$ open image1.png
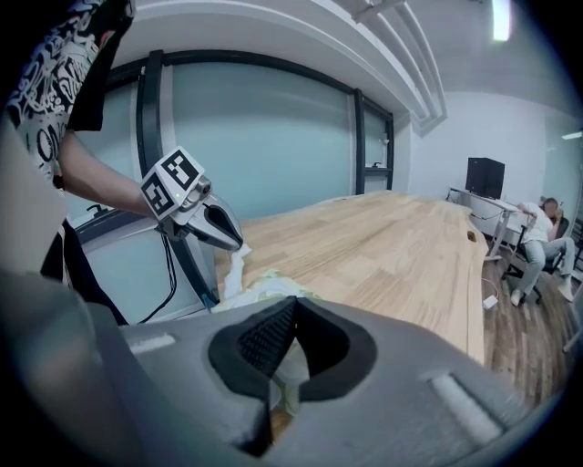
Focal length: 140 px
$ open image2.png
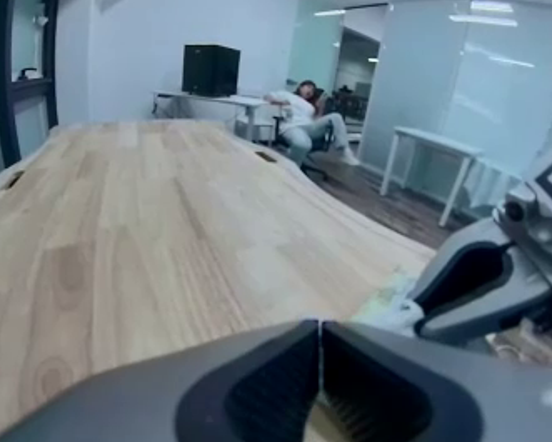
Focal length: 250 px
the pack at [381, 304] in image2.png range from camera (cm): 19.8
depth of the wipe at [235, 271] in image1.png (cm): 25.2
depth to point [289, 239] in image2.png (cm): 39.3
